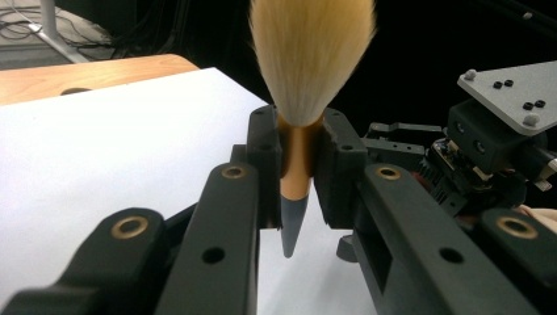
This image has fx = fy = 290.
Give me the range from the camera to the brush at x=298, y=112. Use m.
Depth: 0.092 m.

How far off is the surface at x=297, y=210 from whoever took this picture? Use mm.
Roughly 123 mm from the viewpoint.

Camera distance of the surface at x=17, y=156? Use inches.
Estimated at 10.3 in.

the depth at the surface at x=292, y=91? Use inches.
Depth: 3.4 in.

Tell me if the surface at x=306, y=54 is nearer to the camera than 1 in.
No

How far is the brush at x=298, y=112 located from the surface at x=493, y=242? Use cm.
Best guess: 6.0 cm.

